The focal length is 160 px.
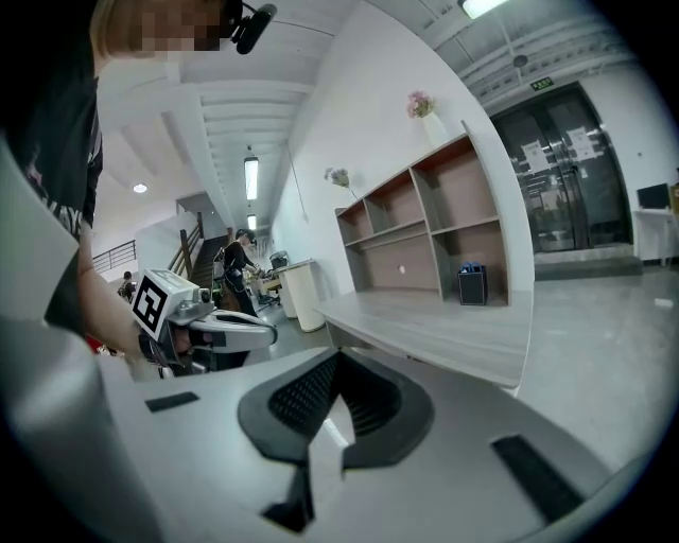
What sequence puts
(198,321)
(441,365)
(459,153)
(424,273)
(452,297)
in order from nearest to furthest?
(198,321) → (441,365) → (459,153) → (452,297) → (424,273)

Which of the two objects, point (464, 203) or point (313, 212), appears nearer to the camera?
point (464, 203)

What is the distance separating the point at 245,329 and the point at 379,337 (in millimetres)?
337

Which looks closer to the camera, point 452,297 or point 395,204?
point 452,297

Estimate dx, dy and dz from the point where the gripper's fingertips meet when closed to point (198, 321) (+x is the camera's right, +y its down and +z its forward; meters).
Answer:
(-0.143, 0.003, 0.028)

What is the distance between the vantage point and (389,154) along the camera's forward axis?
596mm

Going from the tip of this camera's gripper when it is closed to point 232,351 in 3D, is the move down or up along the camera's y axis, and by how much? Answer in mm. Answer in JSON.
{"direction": "down", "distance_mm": 31}

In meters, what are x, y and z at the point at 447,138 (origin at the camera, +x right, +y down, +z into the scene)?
(0.329, -0.401, 0.353)

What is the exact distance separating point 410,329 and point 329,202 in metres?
1.048

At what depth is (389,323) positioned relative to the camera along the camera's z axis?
0.444 meters

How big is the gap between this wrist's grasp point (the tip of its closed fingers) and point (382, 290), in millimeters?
737

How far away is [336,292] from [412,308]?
1.014m

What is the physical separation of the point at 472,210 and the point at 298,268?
49.71 inches

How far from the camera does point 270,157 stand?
1.811 meters

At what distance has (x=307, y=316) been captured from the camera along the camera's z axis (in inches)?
55.41

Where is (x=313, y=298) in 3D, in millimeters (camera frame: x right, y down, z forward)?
(-239, 268, 1440)

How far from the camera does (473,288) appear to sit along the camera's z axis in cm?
36.9

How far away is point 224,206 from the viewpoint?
241.2 centimetres

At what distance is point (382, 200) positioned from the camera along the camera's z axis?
0.696m

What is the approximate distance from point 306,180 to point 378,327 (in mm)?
1466

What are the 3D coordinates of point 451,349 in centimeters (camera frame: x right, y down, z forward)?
(21.7, 15.6, 25.5)

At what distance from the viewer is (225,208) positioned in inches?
98.10

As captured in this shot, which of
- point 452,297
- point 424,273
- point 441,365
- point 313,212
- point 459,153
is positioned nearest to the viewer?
point 441,365

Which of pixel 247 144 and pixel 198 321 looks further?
pixel 247 144

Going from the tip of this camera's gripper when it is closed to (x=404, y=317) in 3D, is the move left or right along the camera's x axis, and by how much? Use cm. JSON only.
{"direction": "right", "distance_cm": 20.3}

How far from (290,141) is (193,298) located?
2.055 meters

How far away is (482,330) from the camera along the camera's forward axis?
26.5 centimetres
